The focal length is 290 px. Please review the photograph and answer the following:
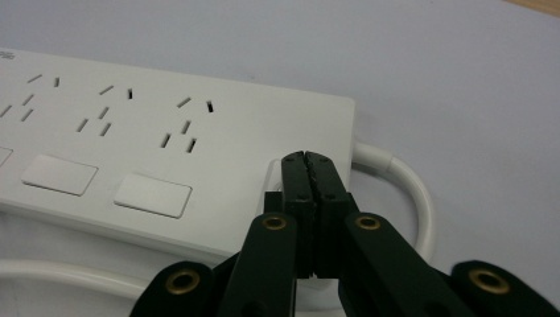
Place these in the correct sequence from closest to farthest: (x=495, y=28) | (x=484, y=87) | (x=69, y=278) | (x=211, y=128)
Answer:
(x=69, y=278), (x=211, y=128), (x=484, y=87), (x=495, y=28)

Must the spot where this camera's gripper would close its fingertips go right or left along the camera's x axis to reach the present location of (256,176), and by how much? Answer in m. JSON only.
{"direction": "left", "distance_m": 0.018}

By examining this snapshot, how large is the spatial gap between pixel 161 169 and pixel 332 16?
17.0 centimetres

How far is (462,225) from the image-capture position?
13.1 centimetres

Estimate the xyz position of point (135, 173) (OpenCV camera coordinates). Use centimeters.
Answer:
(-6.1, 0.7, 12.1)

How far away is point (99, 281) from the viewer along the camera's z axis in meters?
0.10

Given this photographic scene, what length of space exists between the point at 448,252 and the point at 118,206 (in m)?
0.14

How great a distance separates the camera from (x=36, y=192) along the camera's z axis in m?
0.12

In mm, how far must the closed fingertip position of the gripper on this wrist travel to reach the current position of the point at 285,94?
49

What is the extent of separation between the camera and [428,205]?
5.03 inches

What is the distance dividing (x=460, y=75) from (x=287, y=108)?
12.1 cm

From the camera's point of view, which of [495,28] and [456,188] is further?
[495,28]

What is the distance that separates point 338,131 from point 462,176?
70 millimetres

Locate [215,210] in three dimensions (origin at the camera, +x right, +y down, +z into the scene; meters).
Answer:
(-0.025, 0.020, 0.112)

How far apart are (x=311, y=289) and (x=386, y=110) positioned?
10.9 centimetres

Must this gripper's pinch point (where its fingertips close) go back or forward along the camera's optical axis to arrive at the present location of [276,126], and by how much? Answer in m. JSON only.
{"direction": "forward", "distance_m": 0.020}

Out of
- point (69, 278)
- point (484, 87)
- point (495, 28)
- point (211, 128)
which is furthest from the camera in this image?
point (495, 28)

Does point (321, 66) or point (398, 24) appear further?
point (398, 24)

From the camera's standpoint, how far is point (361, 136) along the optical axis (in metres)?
0.16

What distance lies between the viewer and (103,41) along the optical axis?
20.8cm

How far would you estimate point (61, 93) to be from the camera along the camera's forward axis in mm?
148

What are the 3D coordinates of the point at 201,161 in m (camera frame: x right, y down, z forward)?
(-0.034, 0.002, 0.124)

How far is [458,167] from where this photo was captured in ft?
0.48

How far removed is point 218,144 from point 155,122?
0.03 meters

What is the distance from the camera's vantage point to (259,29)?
0.21m

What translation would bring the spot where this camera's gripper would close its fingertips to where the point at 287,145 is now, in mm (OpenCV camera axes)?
(-5, -12, 14)

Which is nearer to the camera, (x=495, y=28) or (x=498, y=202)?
(x=498, y=202)
